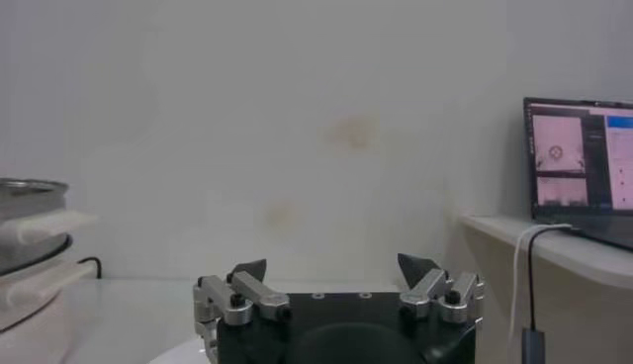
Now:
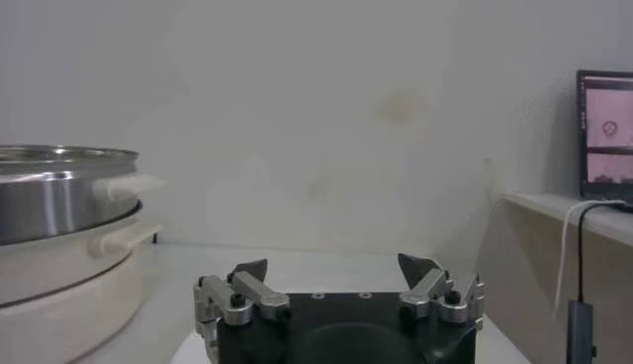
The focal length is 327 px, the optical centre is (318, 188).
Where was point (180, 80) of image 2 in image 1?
[128, 104]
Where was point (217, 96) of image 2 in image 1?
[168, 121]
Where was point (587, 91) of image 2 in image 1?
[534, 117]
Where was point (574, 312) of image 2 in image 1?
[527, 340]
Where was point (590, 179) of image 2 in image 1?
[541, 202]
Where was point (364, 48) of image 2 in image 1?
[319, 74]
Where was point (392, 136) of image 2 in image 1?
[349, 161]
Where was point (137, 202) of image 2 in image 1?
[66, 238]
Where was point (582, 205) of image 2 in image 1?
[532, 229]
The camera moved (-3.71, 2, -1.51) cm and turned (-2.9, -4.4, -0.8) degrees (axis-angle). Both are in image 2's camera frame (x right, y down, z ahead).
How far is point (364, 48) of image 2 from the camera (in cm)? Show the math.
Match in image 1: (319, 74)
Lens distortion: small
With the camera's turn undone = (319, 74) rotated by (2.9, 4.4, 0.8) degrees = (346, 55)
Disparity in x = 346 − 364 = -18 px
Pixels from centre = 346 − 318 = 28 px
Depth = (focal length × move right − pixels from centre × move ahead) / disparity = (327 × (-3.71) − 28 × (-1.51)) / (-18) = (-1213.17 − (-42.28)) / (-18) = -1170.89 / (-18) = 65.0 cm
